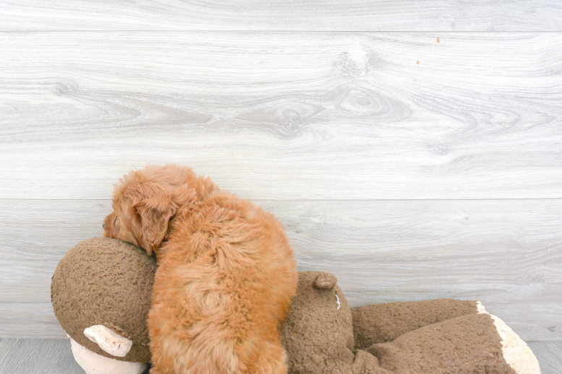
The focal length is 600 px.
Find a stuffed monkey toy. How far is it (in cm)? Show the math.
Pixel: (306, 335)
Endpoints: (51, 299), (539, 368)
Apparent size = √((539 − 51)² + (368 − 299)²) = 493 px
Actual size ≈ 65.0 cm
Depth = focal length × actual size / apparent size = 600 × 65.0 / 493 = 79.1 cm
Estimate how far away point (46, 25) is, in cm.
85.6
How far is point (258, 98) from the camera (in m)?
0.867
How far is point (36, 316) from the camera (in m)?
0.970
